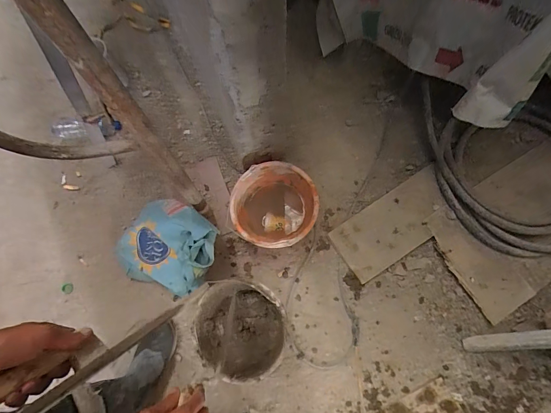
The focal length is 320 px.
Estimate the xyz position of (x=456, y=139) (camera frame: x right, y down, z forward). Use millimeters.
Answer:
(662, -246, 1153)

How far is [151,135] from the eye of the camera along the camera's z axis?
0.58 meters

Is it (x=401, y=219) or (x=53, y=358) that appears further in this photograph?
(x=401, y=219)

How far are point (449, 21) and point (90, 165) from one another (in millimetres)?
1319

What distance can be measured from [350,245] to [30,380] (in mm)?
810

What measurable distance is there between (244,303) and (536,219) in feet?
3.14

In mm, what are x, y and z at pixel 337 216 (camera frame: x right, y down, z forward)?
(209, 35, 1066)

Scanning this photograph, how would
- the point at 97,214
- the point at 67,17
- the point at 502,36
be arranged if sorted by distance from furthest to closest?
1. the point at 97,214
2. the point at 502,36
3. the point at 67,17

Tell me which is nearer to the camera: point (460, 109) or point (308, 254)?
point (460, 109)

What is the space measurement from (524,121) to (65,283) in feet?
5.61

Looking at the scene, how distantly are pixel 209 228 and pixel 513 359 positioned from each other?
38.00 inches

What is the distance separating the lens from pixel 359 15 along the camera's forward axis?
4.075ft

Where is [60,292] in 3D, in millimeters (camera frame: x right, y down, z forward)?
(-693, 278, 1018)

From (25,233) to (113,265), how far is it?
1.145ft

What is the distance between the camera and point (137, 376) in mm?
870

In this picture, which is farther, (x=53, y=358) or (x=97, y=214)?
(x=97, y=214)

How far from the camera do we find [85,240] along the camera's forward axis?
3.460 feet

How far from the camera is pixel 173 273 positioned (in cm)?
93.6

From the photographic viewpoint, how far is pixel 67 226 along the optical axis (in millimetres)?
1075

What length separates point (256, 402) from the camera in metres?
0.91

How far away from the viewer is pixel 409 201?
1058 mm

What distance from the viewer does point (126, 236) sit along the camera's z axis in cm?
99.2

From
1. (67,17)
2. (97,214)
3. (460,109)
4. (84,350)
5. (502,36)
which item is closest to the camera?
(67,17)
